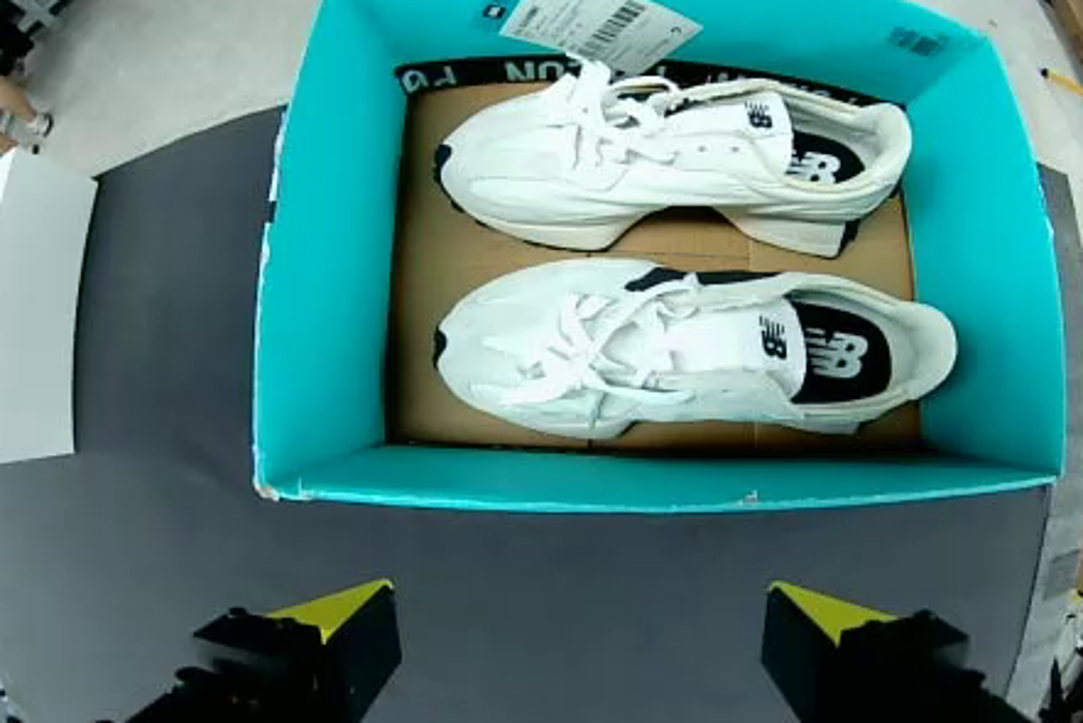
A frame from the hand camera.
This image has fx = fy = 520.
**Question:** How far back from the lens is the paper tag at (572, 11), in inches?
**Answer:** Roughly 9.6 in from the viewpoint.

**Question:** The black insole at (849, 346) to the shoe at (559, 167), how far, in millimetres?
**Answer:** Roughly 203 mm.

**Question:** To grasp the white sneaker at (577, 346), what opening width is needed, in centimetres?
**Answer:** Around 7.1 cm, I'd say.

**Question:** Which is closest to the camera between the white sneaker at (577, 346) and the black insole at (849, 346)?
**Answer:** The white sneaker is closer.

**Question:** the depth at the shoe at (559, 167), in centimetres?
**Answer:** Approximately 26.4 cm.

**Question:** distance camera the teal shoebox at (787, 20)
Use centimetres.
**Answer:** The teal shoebox at (787, 20) sits about 23.3 cm away.

